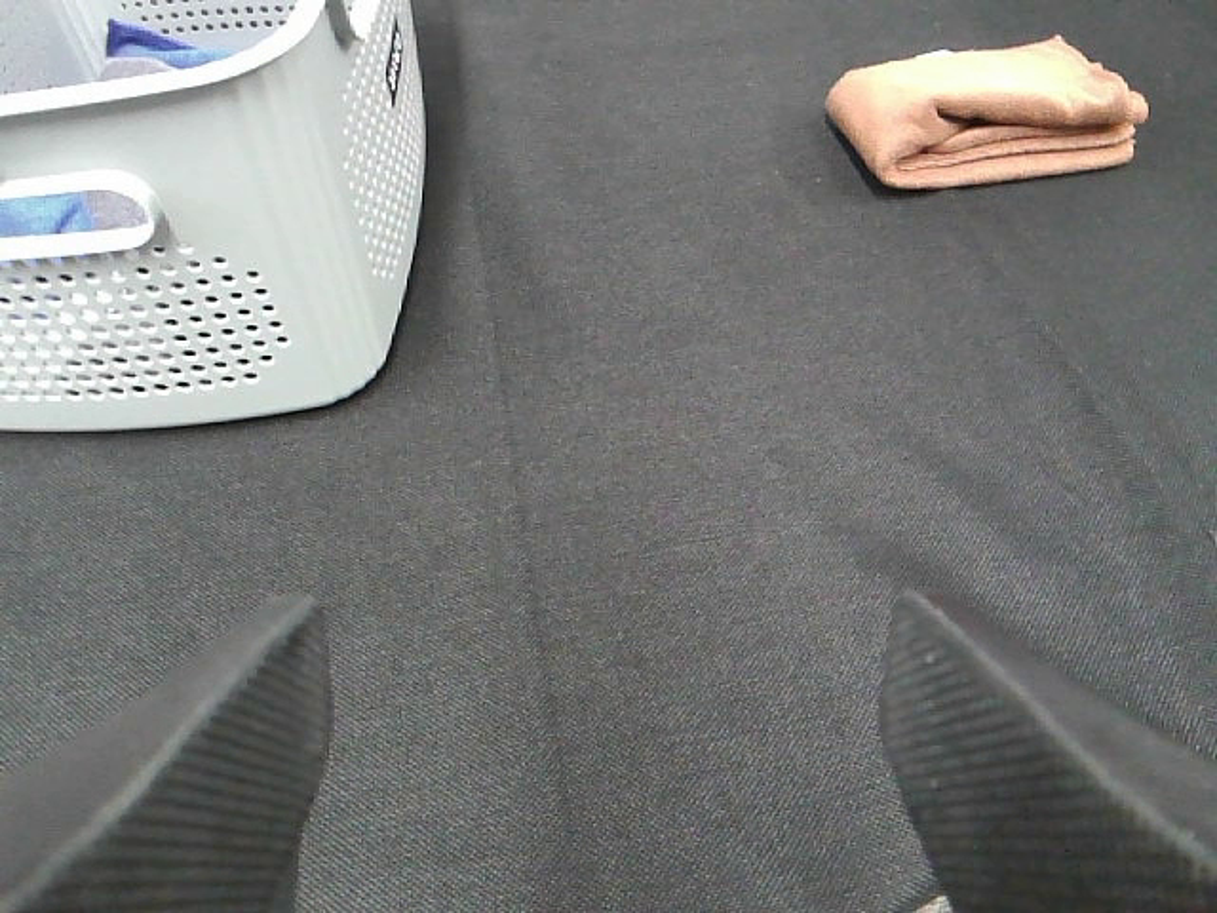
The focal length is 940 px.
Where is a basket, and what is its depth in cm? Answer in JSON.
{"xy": [263, 166], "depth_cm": 36.4}
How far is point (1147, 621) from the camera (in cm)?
38.4
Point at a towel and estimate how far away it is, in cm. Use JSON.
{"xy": [944, 118], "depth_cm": 55.3}
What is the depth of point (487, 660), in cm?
38.2
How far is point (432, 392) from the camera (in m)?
0.478
